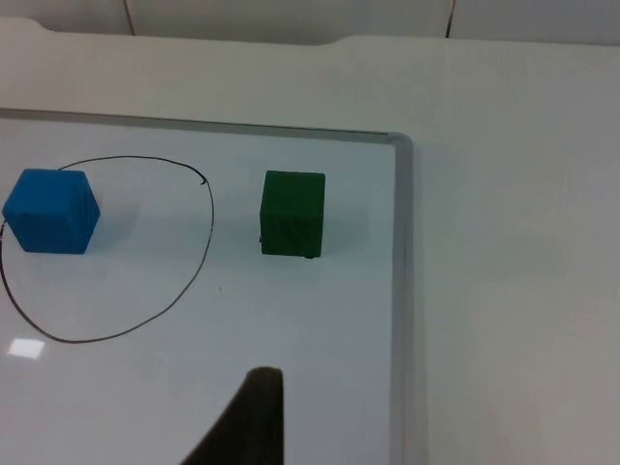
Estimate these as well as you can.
(1) what length is the green cube at (294,196)
Options: 4.9 in | 2.6 in | 16.6 in | 9.0 in
Solution: 2.6 in
(2) Find the true width of the green cube at (294,196).
Options: 1.9 in | 13.7 in | 3.6 in | 7.1 in
Solution: 1.9 in
(3) what depth is the blue cube at (50,210) at
Options: 2.3 in | 17.7 in | 8.9 in | 4.5 in
Solution: 17.7 in
